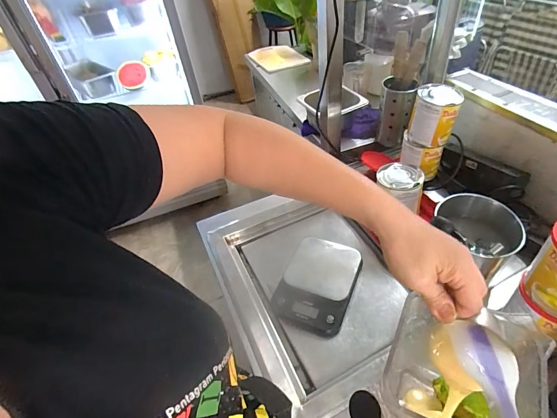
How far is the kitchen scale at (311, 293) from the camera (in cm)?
68.5
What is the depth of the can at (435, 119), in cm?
78.4
